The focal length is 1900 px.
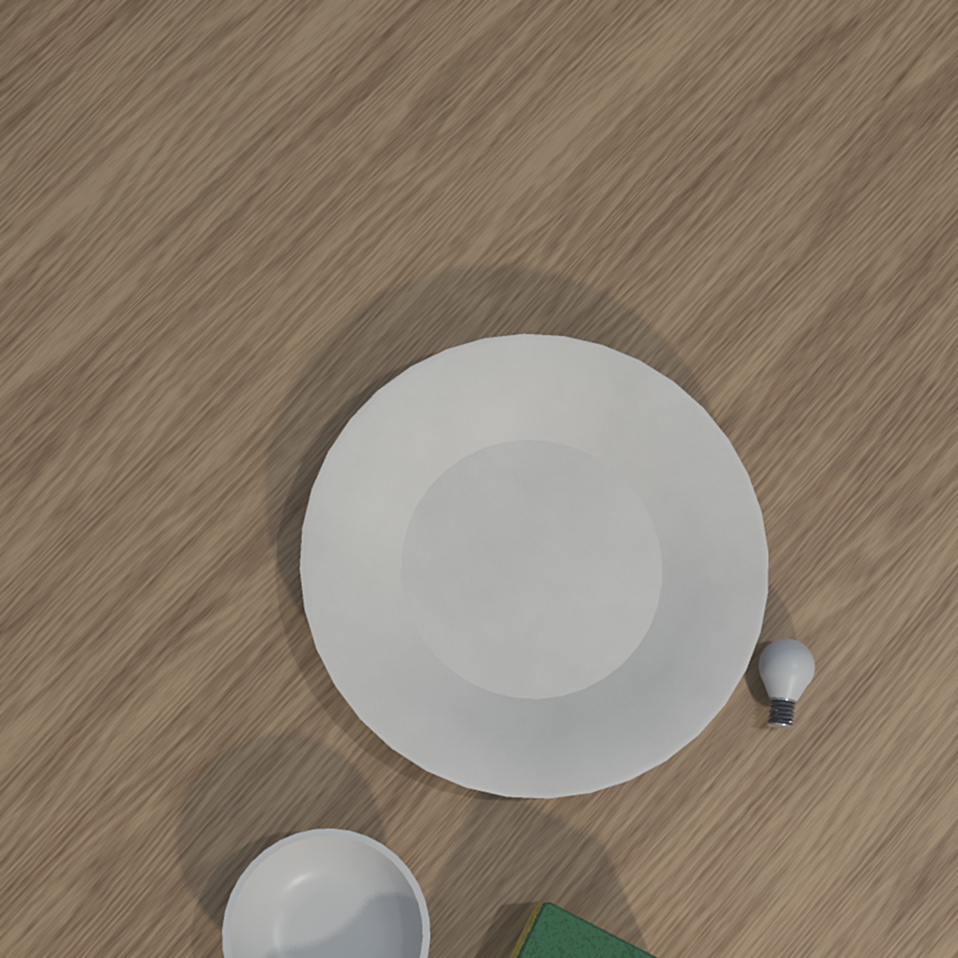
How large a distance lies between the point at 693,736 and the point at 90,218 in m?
0.355

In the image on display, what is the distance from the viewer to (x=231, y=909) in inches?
30.53

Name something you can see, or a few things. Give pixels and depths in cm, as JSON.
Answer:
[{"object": "plate", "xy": [534, 566], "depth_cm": 83.8}]

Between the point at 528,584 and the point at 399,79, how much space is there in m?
0.245

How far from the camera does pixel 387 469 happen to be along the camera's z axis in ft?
2.739

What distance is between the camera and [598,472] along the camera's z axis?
2.785 ft

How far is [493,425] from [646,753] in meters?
0.159

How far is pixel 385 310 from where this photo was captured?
2.830 ft

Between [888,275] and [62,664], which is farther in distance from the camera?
[888,275]

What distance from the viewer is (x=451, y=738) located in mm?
808

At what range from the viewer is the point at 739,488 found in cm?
83.3

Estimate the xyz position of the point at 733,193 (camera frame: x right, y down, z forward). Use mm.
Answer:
(118, -133, 885)

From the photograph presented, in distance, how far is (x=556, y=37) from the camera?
89.6cm

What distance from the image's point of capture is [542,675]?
2.717 ft

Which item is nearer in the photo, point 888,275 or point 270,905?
point 270,905

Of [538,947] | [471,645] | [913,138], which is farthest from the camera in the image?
[913,138]

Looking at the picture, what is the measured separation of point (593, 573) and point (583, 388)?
0.082m

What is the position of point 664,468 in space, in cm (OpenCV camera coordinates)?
(8.2, -0.4, 84.5)
